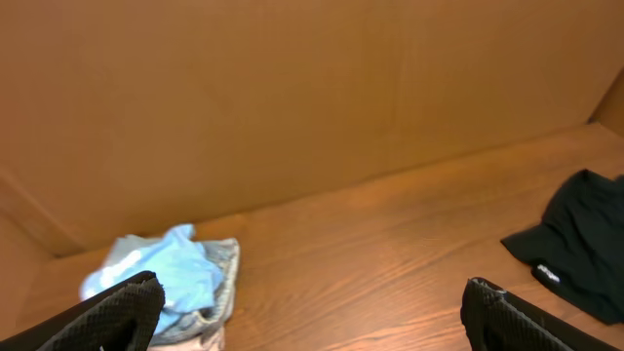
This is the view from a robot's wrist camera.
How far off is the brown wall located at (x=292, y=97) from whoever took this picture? Roughly 65.1 centimetres from the viewpoint.
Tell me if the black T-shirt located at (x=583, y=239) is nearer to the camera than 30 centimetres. No.
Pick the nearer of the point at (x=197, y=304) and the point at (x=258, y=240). The point at (x=197, y=304), I think.
